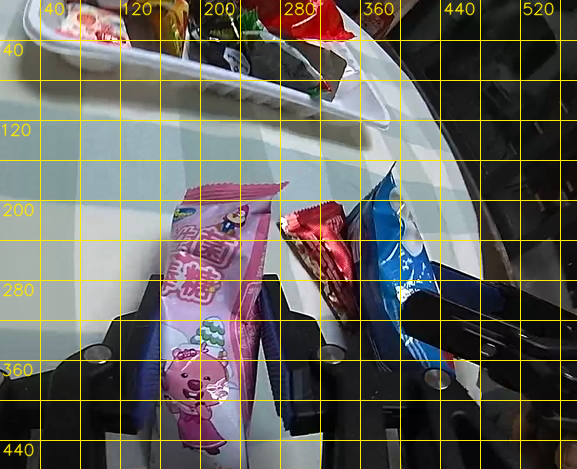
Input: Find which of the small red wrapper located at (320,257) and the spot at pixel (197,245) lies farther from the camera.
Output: The small red wrapper located at (320,257)
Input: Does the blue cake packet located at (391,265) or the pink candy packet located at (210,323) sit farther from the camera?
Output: The blue cake packet
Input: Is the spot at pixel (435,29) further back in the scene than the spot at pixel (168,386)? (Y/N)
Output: Y
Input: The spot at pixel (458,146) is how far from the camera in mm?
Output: About 2466mm
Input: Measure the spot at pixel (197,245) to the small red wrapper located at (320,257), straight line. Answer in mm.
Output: About 96mm
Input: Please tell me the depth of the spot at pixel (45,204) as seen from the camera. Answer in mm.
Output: About 120mm
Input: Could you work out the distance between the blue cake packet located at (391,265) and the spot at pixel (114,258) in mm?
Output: About 129mm
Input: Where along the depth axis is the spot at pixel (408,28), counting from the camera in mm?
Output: About 2714mm
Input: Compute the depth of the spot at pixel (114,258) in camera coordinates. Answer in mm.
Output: About 131mm
